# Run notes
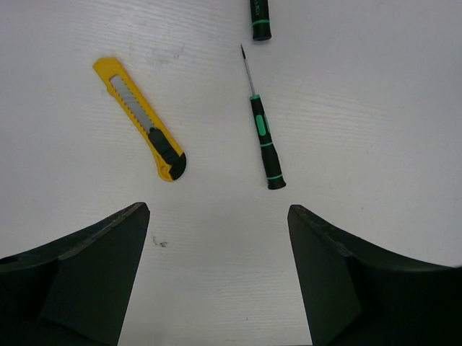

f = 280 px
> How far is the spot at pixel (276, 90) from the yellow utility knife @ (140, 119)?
Approximately 13.6 cm.
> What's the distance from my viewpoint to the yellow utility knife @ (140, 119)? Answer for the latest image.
Approximately 26.5 cm.
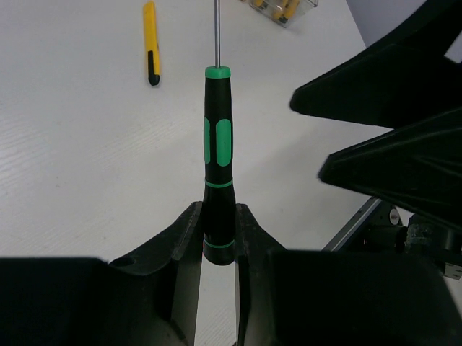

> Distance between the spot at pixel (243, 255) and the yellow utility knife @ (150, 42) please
Approximately 31.4 cm.
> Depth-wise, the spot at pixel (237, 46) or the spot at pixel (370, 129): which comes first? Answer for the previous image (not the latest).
The spot at pixel (237, 46).
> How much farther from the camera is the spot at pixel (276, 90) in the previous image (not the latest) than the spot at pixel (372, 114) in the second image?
10.8 cm.
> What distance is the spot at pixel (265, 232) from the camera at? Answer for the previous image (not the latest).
Approximately 31.8 cm.
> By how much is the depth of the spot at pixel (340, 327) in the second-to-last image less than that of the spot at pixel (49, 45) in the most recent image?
19.4 cm.
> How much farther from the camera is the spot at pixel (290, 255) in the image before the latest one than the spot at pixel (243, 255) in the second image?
25.1 cm.
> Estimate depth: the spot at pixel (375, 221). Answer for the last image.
Approximately 47.9 cm.
